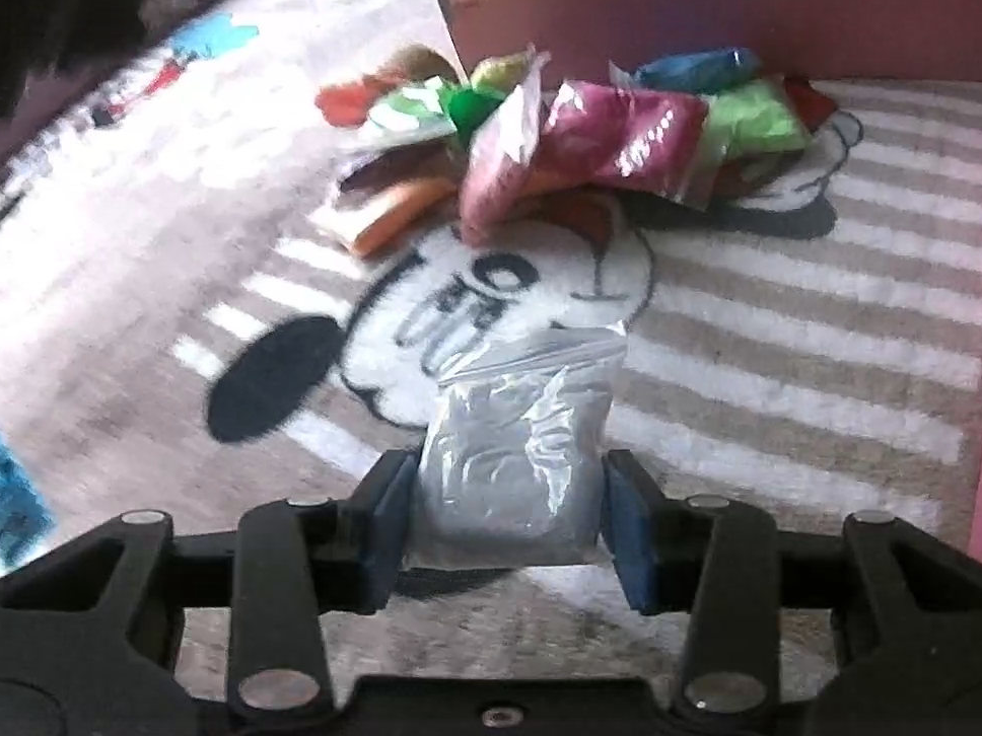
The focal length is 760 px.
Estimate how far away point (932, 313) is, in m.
0.195
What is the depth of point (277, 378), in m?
0.274
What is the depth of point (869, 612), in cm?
6.7
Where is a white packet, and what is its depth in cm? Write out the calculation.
Position in the image: (515, 453)
Opposite edges: (425, 437), (602, 461)
Apparent size = √((602 − 425)² + (461 − 437)²) = 179 px
True size ≈ 3.2 cm
Distance = focal length × true size ÷ apparent size = 760 × 3.2 ÷ 179 = 13.6 cm
